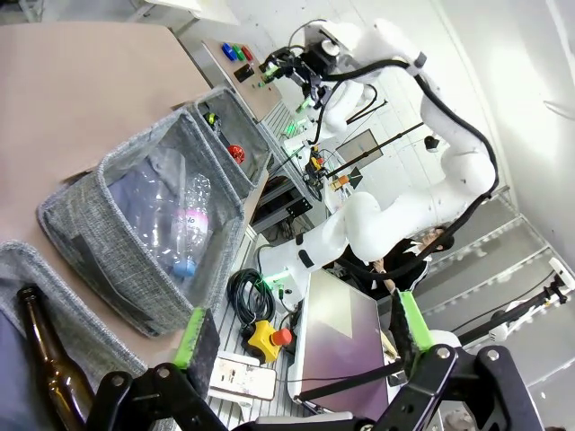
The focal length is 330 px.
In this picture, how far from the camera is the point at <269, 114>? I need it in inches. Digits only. 84.3
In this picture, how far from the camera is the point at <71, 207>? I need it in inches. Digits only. 10.9
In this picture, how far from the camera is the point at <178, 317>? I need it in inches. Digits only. 13.3
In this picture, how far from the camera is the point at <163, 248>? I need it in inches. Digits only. 18.1
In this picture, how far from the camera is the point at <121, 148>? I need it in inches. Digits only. 12.0
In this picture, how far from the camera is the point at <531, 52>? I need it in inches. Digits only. 72.0
